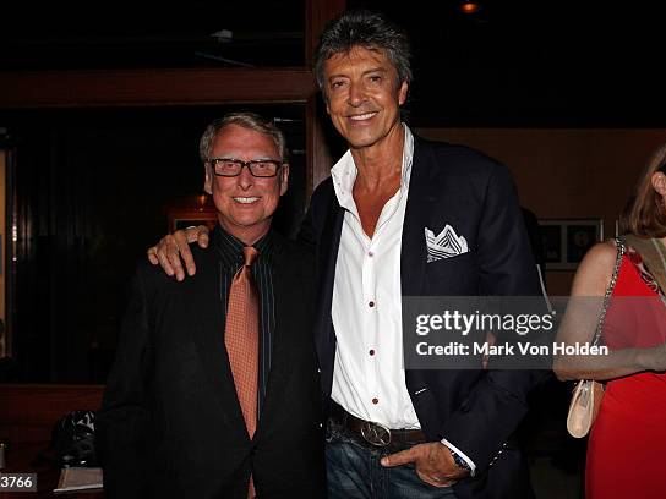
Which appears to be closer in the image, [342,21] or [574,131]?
[342,21]

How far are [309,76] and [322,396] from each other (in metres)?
1.40

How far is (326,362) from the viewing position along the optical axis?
1915 mm

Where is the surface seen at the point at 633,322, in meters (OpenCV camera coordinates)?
(0.93, 0.23, 2.10)

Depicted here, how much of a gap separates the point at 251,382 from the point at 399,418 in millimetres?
417

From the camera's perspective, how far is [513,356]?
1.74 metres

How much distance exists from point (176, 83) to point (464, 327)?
1.69 metres

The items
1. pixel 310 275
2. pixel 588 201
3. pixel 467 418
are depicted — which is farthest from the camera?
pixel 588 201

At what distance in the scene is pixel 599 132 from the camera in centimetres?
712

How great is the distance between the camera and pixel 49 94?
285 centimetres

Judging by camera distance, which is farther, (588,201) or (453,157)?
(588,201)

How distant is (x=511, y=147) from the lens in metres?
7.13

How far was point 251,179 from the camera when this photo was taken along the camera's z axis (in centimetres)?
196

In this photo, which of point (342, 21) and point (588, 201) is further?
point (588, 201)

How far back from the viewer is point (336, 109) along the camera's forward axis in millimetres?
1923

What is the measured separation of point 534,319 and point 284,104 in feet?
4.82

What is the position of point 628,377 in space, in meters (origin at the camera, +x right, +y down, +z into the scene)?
(0.92, 0.40, 2.11)

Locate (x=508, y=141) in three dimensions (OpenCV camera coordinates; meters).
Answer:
(1.85, -1.14, 7.13)

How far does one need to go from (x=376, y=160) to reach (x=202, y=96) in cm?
114

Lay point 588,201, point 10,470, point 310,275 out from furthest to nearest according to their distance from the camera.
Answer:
point 588,201
point 10,470
point 310,275

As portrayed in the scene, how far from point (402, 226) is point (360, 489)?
2.48 ft

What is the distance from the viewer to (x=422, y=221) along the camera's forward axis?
1.79 m

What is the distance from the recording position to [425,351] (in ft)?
5.80
